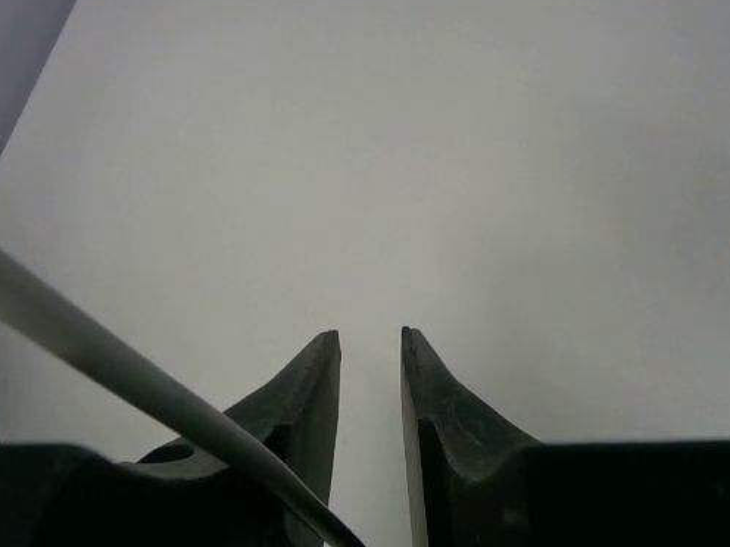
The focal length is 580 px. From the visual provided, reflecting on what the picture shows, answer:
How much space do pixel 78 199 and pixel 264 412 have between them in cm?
37.4

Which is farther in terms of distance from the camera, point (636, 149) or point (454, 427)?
point (636, 149)

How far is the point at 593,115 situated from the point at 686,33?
37mm

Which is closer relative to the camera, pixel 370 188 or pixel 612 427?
pixel 612 427

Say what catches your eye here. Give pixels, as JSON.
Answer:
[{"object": "cord", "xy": [64, 316]}]

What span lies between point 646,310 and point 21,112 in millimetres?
588

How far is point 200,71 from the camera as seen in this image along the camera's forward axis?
13.85 inches

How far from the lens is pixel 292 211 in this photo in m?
0.273

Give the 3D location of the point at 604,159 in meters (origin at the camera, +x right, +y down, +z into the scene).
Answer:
(0.078, -0.037, 0.187)

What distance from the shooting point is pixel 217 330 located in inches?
11.28

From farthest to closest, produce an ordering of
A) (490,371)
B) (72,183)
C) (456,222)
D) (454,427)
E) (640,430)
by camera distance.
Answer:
(72,183), (456,222), (490,371), (640,430), (454,427)

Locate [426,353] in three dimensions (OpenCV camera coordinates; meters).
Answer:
(0.013, 0.017, 0.123)

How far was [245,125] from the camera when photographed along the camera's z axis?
311 millimetres

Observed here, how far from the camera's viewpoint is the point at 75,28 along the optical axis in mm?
486

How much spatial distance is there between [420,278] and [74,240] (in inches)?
11.07

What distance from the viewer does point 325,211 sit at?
25.9cm

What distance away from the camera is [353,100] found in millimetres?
265

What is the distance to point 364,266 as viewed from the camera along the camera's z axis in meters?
0.238
